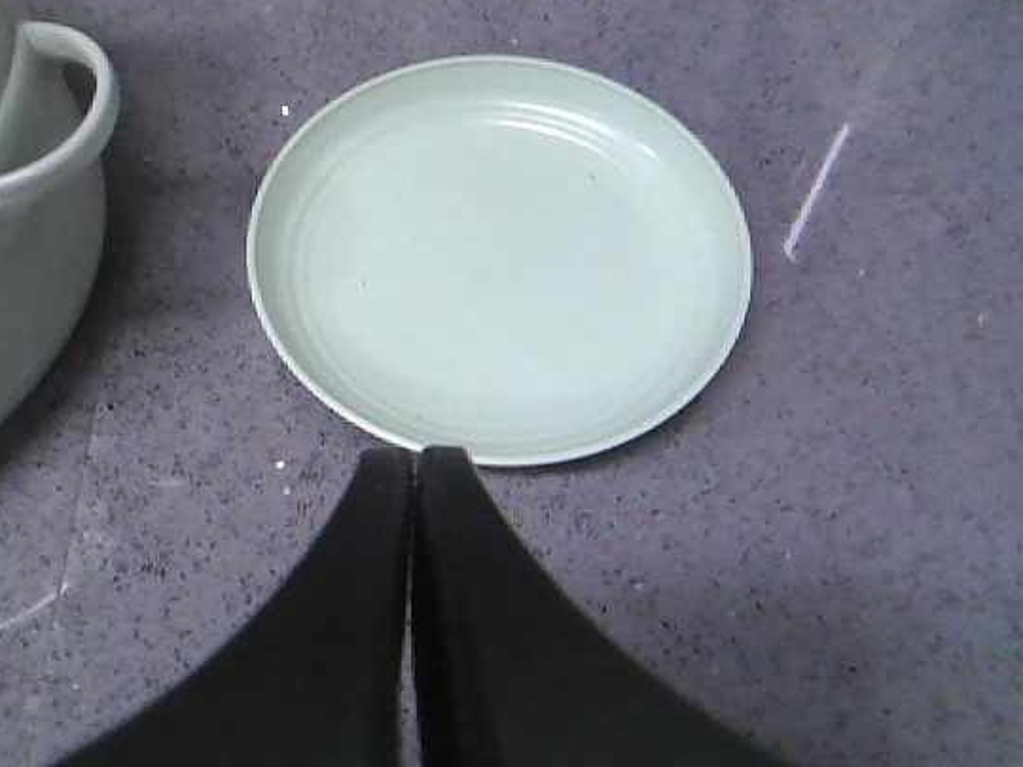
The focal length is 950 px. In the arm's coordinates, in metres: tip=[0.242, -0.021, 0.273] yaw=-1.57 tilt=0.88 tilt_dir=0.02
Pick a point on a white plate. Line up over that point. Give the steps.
White plate: pixel (502, 264)
Spot straight below the gripper: (416, 703)
Error right in the picture ≈ 0.034 m
Error up in the picture ≈ 0.166 m
Picture right, in the arm's axes = (cos(yaw), sin(yaw)) = (cos(-1.57), sin(-1.57)) = (0.001, -1.000)
Picture up, in the arm's axes = (-sin(yaw), cos(yaw)) = (1.000, 0.001)
Move = error right · picture right + error up · picture up = 0.034 · (0.001, -1.000) + 0.166 · (1.000, 0.001) = (0.166, -0.034) m
New position = tip + move = (0.242, -0.021) + (0.166, -0.034) = (0.408, -0.055) m
Length of the move = √(0.166² + (-0.034)²) = 0.169 m
Lined up before moving (within 0.02 m)? 0.169 ≥ 0.02, so no
